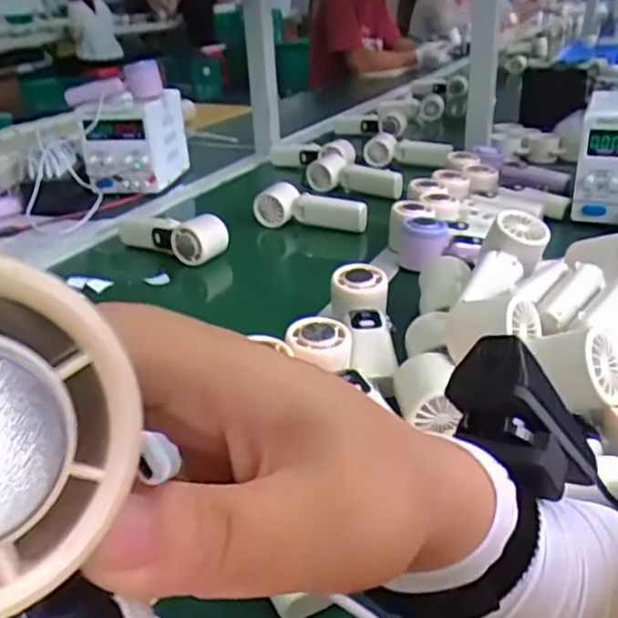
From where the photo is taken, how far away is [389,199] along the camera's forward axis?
41.55 inches

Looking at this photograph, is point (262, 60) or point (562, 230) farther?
point (262, 60)

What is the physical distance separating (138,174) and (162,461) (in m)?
1.062

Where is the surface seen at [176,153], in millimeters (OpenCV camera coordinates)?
(-243, -285, 1198)

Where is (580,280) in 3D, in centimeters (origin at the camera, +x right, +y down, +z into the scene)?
(22.4, -2.4, 54.0)

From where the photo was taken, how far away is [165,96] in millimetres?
1162

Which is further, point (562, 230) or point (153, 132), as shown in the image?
point (153, 132)

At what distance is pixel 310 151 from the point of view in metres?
1.268

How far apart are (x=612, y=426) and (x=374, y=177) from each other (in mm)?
698

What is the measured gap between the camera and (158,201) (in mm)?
1128

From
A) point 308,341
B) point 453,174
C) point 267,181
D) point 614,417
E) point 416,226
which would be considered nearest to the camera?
point 614,417

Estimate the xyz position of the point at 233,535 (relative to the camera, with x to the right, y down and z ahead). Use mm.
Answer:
(-15, 45, 128)

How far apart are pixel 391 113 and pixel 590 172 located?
2.595 ft

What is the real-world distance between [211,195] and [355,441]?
3.848ft

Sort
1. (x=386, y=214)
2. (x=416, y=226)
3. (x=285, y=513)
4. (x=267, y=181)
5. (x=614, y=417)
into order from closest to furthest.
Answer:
(x=285, y=513) < (x=614, y=417) < (x=416, y=226) < (x=386, y=214) < (x=267, y=181)

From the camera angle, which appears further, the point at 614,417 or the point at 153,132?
the point at 153,132

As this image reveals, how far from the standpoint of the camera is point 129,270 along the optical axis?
116.2cm

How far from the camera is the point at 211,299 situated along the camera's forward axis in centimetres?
87.2

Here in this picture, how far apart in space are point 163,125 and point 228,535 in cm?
110.6

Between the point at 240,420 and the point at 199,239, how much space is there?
715 mm

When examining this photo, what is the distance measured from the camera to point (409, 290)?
0.745 metres

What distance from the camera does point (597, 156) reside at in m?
0.820

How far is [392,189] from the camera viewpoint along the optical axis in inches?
43.35
